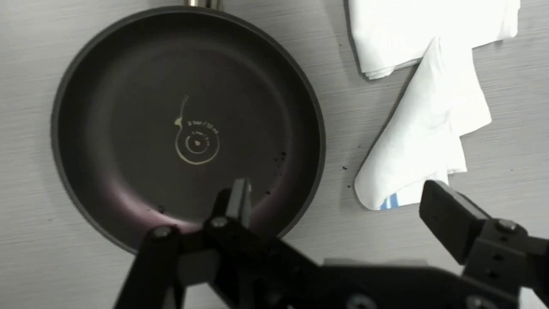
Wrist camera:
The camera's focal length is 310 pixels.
The white cloth located at (416, 153) length? Answer in a sentence.
A ruler laid along the white cloth located at (416, 153) would read about 8.1 in.
In this picture, how far from the camera is the white cloth located at (416, 153)? Answer in a sentence.
In camera coordinates, the white cloth located at (416, 153) has a depth of 15.3 in.
From this vantage point, how far off is the round dark frying pan? Answer in a sentence.
The distance between the camera and the round dark frying pan comes out to 16.2 in.
